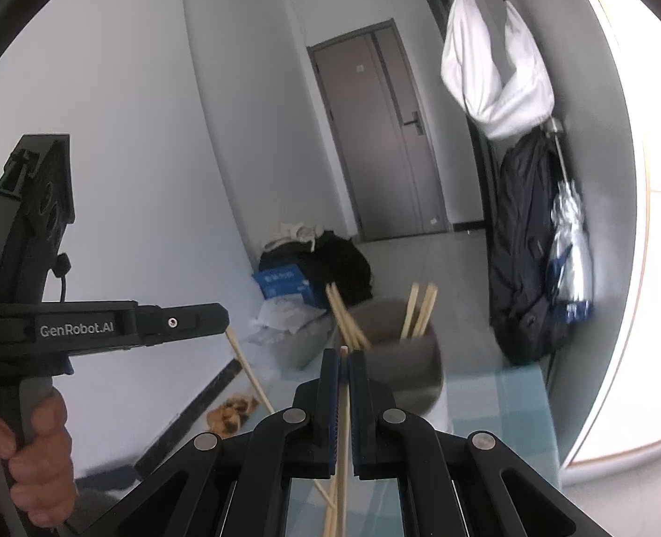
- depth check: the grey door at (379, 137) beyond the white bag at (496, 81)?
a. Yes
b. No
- a
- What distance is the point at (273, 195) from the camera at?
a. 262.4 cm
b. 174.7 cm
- b
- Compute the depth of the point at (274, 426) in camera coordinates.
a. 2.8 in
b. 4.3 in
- a
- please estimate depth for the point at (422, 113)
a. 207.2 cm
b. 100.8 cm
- a
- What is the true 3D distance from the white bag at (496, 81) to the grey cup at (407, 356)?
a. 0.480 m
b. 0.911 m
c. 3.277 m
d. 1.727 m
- a
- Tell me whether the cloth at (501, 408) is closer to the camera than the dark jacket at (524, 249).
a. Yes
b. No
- a
